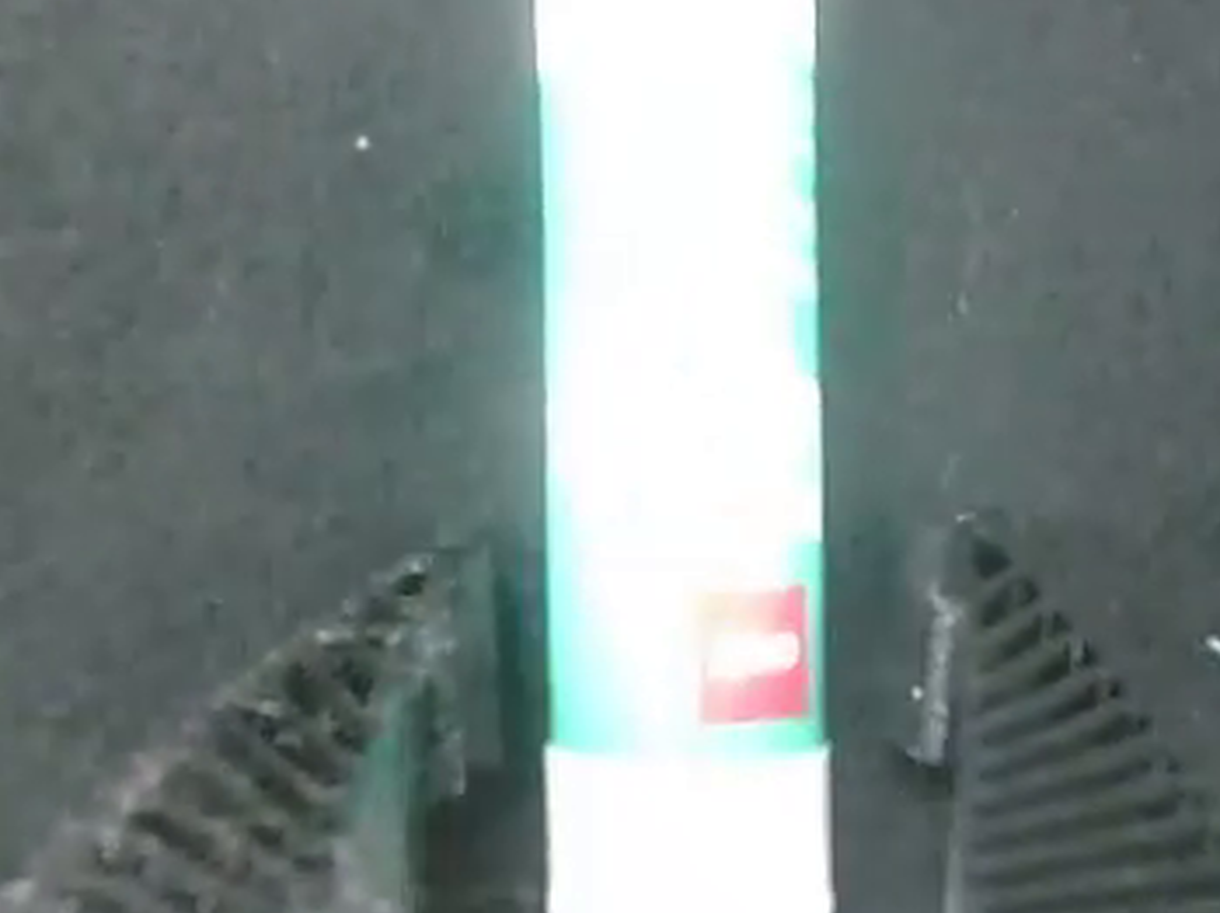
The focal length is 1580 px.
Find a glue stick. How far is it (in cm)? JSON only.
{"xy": [681, 444], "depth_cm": 11.3}
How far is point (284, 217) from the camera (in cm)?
12.6
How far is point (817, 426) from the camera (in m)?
0.120
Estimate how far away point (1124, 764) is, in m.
0.098
